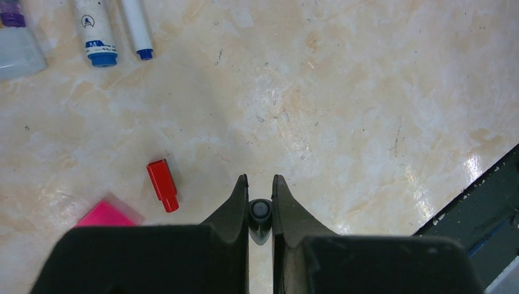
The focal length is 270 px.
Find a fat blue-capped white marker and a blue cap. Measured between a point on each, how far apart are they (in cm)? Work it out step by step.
Fat blue-capped white marker: at (98, 21), depth ≈ 14.3 cm
Blue cap: at (103, 59), depth ≈ 14.7 cm
Gap in the image plane ≈ 1.9 cm
Depth gap = 14.7 - 14.3 = 0.4 cm
Distance = sqrt(gap in the image plane^2 + depth gap^2) = sqrt(1.9^2 + 0.4^2) = 1.9 cm
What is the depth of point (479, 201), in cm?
28.4
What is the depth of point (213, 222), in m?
0.083
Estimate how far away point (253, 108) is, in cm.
19.2
